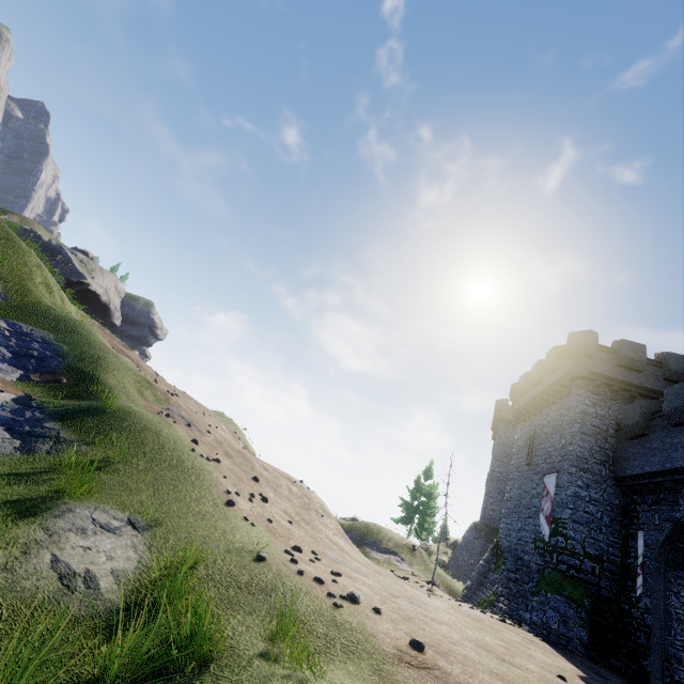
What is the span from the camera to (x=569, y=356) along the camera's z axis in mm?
22359

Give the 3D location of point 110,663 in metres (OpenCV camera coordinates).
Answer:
(-2.59, 3.59, 3.82)

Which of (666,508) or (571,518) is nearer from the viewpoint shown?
(666,508)

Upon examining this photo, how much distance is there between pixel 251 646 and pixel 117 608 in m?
2.01

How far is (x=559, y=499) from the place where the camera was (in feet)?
63.6

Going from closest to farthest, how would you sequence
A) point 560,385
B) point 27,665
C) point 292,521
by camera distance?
1. point 27,665
2. point 292,521
3. point 560,385

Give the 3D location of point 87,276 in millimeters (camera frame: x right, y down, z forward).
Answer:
(-41877, -10799, 56188)

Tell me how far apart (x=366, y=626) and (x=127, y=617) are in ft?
13.0

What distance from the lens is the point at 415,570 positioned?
25.0 meters

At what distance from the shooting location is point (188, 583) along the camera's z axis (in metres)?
5.59

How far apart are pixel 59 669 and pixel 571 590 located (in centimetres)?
2041

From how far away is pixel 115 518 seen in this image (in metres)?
6.85

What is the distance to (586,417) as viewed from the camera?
2055 centimetres

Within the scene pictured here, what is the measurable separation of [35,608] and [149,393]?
13.3 meters

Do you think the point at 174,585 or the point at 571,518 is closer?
the point at 174,585

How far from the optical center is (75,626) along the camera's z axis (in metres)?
4.37

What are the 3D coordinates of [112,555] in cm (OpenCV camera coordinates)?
(-394, 366, 587)

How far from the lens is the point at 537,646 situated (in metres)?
12.0

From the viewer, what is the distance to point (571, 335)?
22.8m

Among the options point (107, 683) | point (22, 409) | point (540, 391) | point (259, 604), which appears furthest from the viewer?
point (540, 391)

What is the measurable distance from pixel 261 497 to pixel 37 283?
18472mm

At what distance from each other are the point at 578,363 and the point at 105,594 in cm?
2501

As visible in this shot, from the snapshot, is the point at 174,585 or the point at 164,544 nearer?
the point at 174,585
